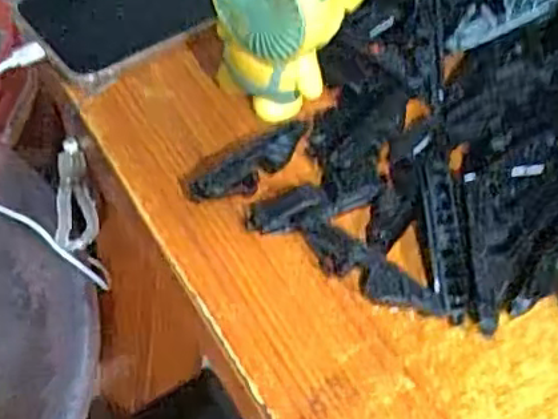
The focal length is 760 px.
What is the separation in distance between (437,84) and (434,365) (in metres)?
0.173

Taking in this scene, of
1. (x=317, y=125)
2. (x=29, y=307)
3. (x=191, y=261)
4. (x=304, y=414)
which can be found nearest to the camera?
(x=304, y=414)

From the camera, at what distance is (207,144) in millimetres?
421

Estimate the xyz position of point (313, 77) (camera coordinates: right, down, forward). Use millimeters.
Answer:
(19, -73, 419)

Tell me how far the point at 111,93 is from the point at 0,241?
0.912 ft

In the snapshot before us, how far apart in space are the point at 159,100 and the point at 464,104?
0.573ft

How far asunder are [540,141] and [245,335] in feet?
0.627

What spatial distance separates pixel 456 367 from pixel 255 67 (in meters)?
0.181

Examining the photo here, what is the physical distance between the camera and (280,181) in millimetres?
409

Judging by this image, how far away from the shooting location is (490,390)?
14.51 inches

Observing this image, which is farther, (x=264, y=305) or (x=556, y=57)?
(x=556, y=57)

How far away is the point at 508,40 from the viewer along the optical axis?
467 mm

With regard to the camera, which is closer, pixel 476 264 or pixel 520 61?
pixel 476 264

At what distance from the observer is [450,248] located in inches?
15.35

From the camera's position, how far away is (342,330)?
1.215ft

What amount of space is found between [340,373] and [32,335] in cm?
37.0

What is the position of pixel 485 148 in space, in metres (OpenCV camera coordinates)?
(0.111, -0.034, 0.417)

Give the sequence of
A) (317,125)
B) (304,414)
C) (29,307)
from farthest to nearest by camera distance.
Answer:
(29,307) > (317,125) > (304,414)

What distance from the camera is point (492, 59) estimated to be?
45.9 centimetres

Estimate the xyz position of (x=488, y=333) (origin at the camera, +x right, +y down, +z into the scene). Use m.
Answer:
(0.100, 0.059, 0.379)

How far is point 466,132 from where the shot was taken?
1.394 ft

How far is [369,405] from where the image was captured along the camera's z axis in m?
0.353

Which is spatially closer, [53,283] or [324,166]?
[324,166]
